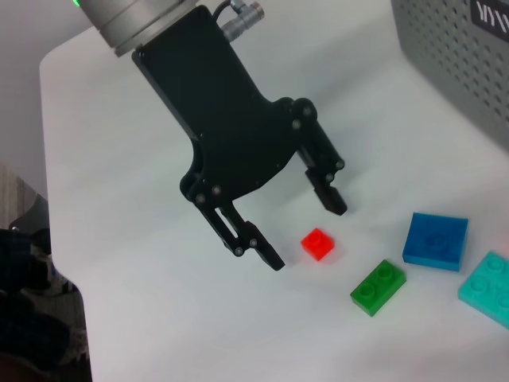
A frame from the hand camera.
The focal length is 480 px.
False or true: the blue block located at x=435, y=240 is not smaller than the small red block located at x=316, y=243 in real life?

true

Which direction, left or right as seen in the image, should the small red block located at x=316, y=243 be nudged to get it farther from the blue block located at x=435, y=240?

left

Of the small red block located at x=316, y=243 and the blue block located at x=435, y=240, how many sit further right in the photo than the blue block located at x=435, y=240: one or none?

none

If a list named the small red block located at x=316, y=243 as the compact one and the blue block located at x=435, y=240 as the bulky one, would the list contain an error?

no

